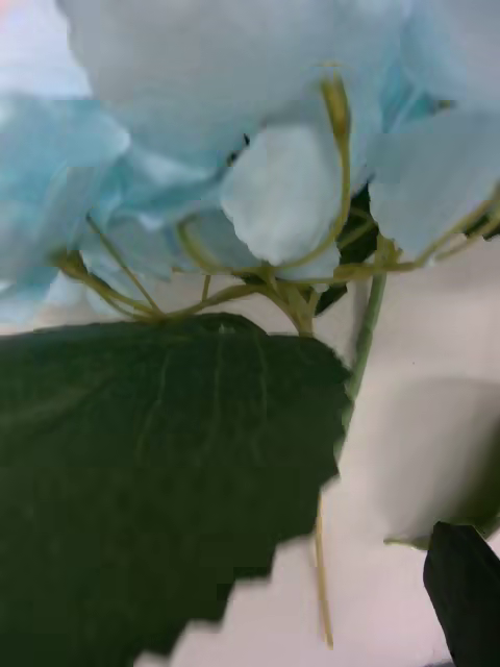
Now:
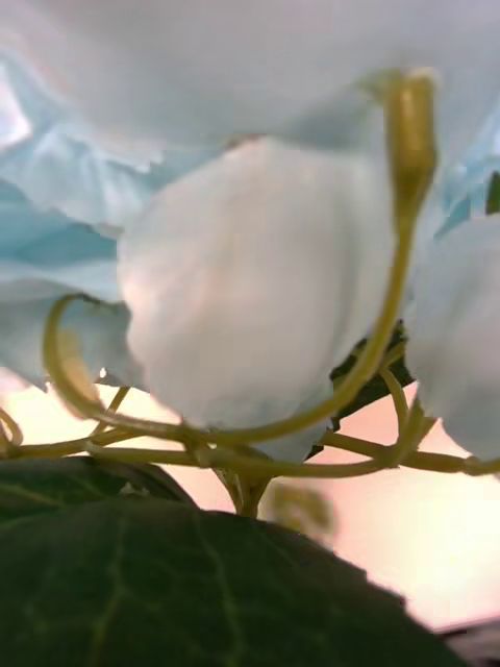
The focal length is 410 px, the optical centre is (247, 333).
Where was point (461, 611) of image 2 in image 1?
out of view
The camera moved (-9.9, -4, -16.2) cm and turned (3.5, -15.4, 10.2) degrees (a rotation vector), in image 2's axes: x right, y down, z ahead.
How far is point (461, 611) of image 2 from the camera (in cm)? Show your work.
Same point in image 1: out of view, so can't triangulate
Depth by eye ≈ 34.6 cm
